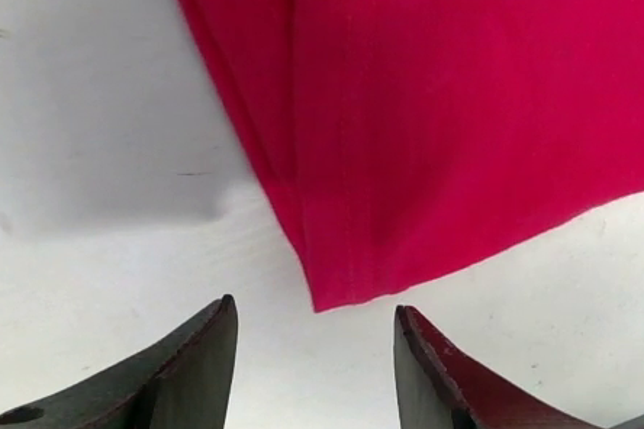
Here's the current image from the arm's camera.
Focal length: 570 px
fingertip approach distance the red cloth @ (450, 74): 57 millimeters.
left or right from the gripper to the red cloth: Right.
